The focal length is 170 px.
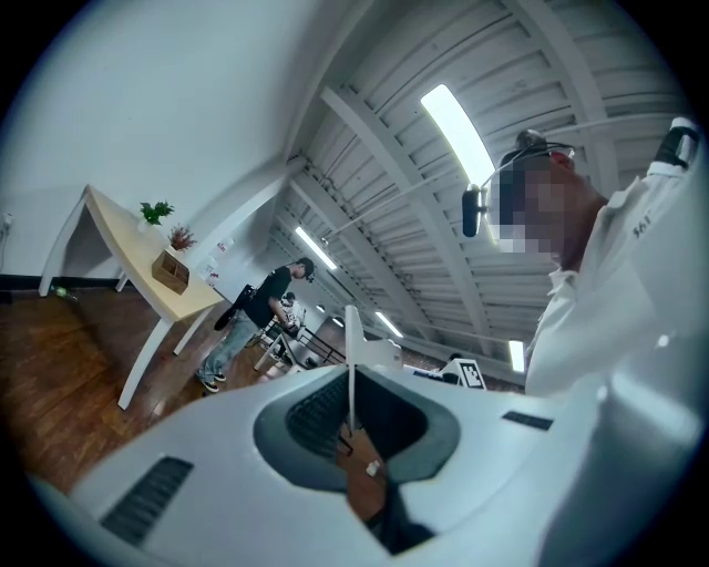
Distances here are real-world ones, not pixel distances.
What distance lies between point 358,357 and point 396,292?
337.9 cm

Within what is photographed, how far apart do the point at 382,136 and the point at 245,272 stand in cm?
495.2

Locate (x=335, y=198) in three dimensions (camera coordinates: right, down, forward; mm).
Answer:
(-318, -1476, 2755)

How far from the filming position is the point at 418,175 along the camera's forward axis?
1.538 metres

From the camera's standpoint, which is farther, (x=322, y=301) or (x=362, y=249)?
(x=322, y=301)

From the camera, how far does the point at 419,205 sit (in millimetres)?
1602

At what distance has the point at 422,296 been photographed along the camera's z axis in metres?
3.490

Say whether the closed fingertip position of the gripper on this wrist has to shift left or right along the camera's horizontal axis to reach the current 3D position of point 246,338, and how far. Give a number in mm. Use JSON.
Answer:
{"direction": "left", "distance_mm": 937}

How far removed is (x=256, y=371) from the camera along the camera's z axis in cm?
205.3

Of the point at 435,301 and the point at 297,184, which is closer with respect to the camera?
the point at 297,184

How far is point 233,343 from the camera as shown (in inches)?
48.04

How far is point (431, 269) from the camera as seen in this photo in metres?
2.704

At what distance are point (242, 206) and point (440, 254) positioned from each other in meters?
2.631

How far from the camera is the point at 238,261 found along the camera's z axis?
14.702 ft

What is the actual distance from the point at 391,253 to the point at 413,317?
1723mm

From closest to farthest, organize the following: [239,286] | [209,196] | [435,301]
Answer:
1. [209,196]
2. [435,301]
3. [239,286]

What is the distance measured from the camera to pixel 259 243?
4776 millimetres

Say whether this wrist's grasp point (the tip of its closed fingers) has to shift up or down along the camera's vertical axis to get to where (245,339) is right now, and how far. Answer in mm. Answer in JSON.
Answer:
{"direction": "down", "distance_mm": 441}

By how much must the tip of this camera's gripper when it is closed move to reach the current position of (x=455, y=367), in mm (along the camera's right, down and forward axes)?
(160, 86, 124)

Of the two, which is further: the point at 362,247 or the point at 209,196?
the point at 362,247

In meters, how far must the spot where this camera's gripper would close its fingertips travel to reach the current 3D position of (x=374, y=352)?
0.126

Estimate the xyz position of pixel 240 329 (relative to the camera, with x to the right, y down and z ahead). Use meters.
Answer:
(-0.955, 0.398, 1.250)

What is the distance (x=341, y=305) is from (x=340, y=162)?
12.579 ft

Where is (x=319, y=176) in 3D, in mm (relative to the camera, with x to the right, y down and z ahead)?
(-559, -1769, 2495)

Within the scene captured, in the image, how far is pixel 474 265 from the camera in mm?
2030

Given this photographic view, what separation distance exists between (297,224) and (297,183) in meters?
1.934

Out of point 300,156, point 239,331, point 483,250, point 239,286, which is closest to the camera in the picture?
point 239,331
